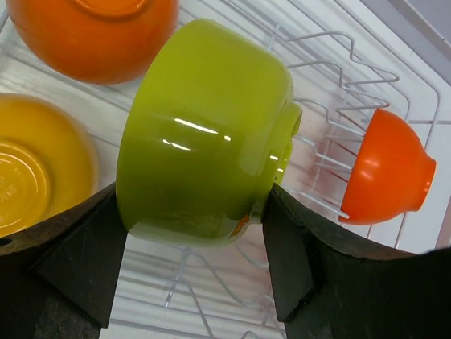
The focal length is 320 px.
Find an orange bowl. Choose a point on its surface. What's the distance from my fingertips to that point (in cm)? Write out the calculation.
Where the fingertips would meet: pixel (195, 186), depth: about 14.9 cm
Orange bowl: pixel (394, 169), depth: about 25.2 cm
Ahead = object depth - fingertip depth = 25.2 - 14.9 = 10.3 cm
Right of the fingertips: about 15.6 cm
Down from the fingertips: about -0.1 cm
Total distance = sqrt(ahead^2 + right^2 + down^2) = sqrt(10.3^2 + 15.6^2 + (-0.1)^2) = 18.7 cm
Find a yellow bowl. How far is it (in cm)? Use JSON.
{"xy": [20, 165], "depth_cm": 16.6}
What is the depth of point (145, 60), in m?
0.223
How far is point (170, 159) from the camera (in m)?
0.107
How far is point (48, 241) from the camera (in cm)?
7.7
